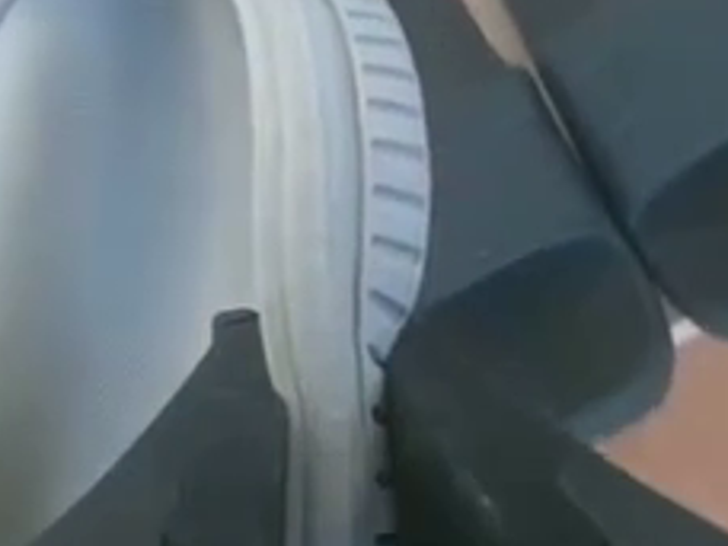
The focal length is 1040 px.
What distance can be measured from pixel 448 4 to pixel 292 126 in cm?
32.4

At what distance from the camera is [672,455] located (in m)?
0.49

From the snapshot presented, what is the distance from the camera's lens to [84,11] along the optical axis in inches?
5.11

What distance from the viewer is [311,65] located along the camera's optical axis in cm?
10.7

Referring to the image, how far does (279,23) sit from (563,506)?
0.06 meters

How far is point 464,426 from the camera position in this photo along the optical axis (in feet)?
0.27

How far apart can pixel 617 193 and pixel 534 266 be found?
3.7 cm

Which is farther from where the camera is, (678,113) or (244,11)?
(678,113)

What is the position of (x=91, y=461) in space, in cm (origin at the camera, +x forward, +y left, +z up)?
(13.8, 3.7, -2.5)

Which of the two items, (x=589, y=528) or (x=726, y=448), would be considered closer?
(x=589, y=528)

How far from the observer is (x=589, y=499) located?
7.1 centimetres

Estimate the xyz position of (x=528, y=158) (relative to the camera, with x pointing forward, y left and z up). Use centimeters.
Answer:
(33.8, -5.1, 3.7)

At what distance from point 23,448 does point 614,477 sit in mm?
95

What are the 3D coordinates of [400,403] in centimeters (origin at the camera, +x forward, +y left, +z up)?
(8.9, -0.3, -1.1)

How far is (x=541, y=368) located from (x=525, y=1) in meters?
0.14

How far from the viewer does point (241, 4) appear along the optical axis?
10.9 cm

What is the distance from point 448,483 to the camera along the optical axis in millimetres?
78

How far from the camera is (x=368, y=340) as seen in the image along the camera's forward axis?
9.9cm

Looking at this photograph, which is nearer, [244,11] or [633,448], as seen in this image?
[244,11]

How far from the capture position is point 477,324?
348mm

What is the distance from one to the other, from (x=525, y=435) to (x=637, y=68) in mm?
276

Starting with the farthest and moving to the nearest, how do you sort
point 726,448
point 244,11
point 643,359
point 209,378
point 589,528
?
point 726,448 → point 643,359 → point 244,11 → point 209,378 → point 589,528

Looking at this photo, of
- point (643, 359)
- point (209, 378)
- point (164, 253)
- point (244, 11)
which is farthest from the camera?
point (643, 359)
